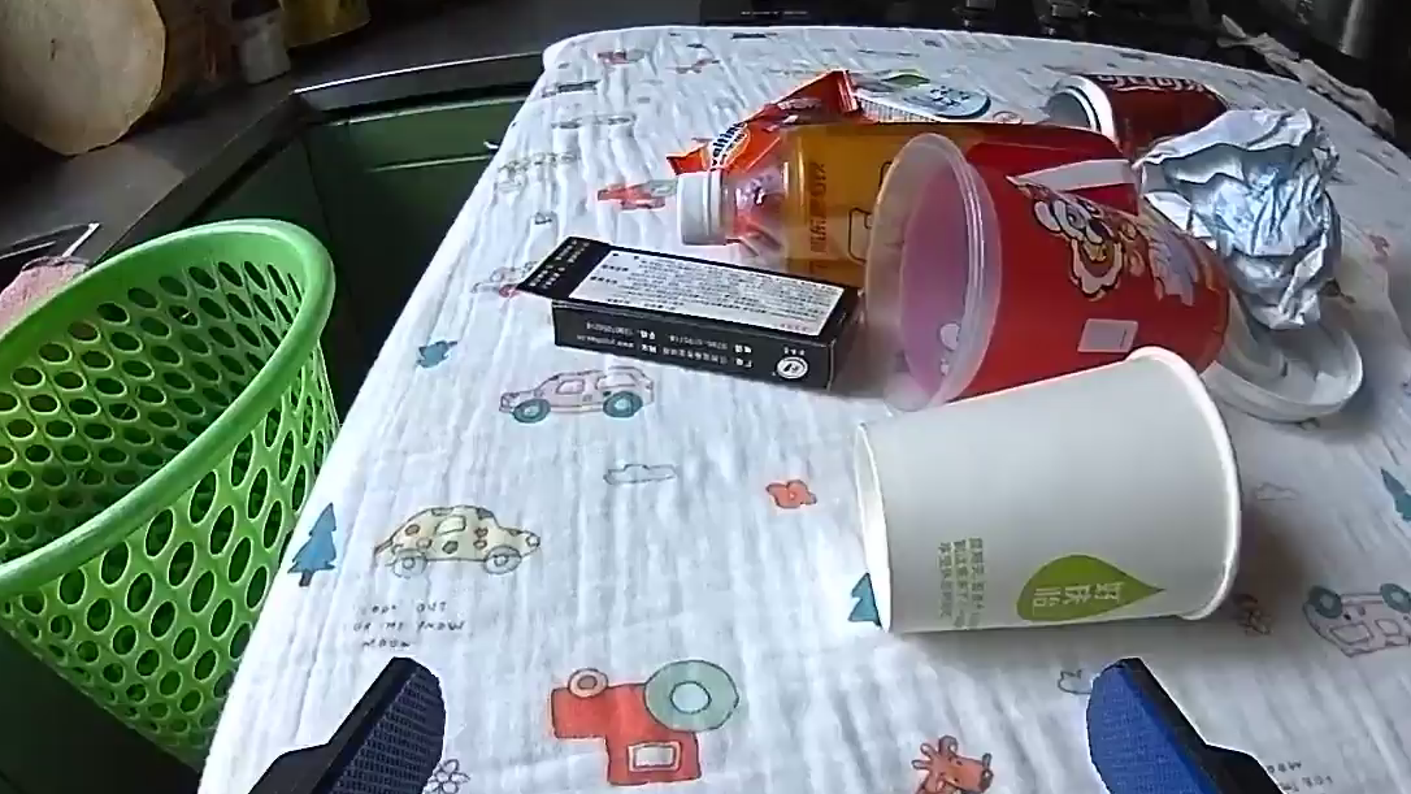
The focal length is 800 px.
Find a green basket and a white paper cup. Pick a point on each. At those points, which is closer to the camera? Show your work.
Green basket: pixel (112, 477), depth ≈ 38.0 cm
White paper cup: pixel (1086, 495), depth ≈ 16.6 cm
Depths: 16.6 < 38.0
Closer to the camera: white paper cup
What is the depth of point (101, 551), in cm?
20.3
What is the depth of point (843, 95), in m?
0.385
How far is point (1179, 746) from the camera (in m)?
0.083
